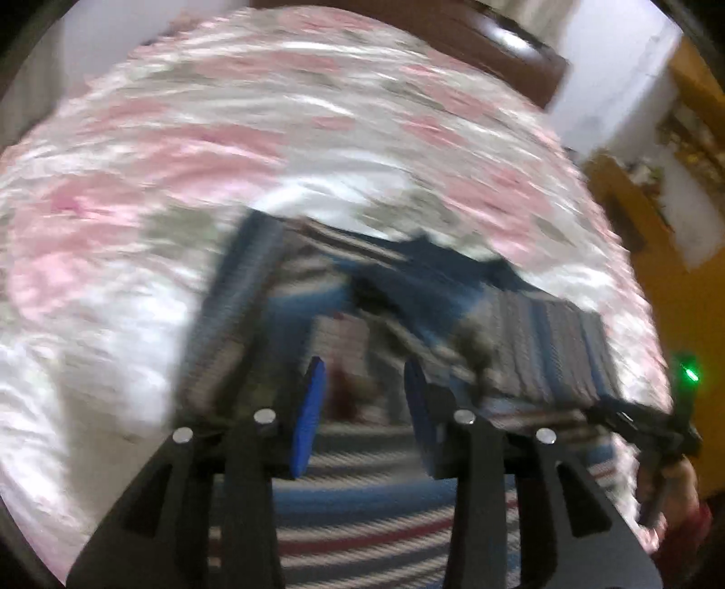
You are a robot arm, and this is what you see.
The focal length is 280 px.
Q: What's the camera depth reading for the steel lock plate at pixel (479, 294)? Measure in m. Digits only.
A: No steel lock plate visible.
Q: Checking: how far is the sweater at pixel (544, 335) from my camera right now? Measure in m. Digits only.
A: 0.304
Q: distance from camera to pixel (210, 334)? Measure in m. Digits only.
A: 0.172
